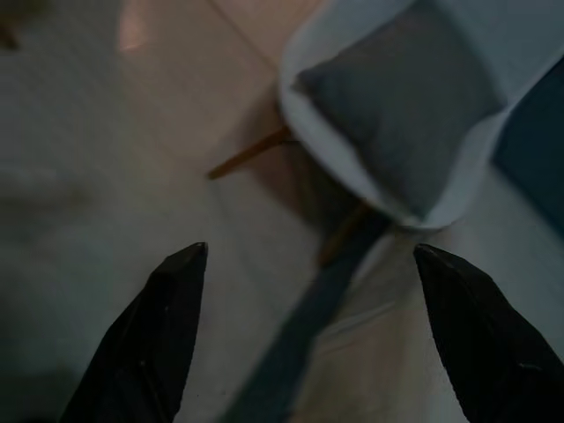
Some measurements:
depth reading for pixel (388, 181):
53.9 cm.
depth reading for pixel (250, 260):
83.3 cm.
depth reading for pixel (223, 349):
74.1 cm.
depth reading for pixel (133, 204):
75.4 cm.
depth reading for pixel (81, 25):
85.8 cm.
